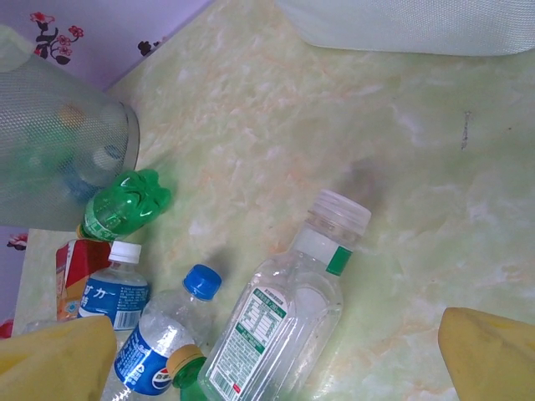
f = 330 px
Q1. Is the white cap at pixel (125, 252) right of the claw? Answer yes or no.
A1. no

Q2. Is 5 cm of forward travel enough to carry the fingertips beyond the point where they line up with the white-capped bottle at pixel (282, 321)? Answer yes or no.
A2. no

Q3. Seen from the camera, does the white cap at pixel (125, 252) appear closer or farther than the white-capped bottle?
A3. farther

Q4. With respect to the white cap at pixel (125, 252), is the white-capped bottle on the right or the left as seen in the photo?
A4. right

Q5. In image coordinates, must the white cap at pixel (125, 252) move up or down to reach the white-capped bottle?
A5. down

